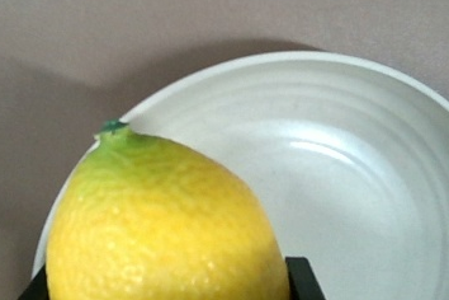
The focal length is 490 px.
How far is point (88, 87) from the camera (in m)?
0.19
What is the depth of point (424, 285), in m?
0.22
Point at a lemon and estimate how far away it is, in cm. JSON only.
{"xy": [170, 287], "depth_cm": 11.2}
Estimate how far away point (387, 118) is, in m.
0.20
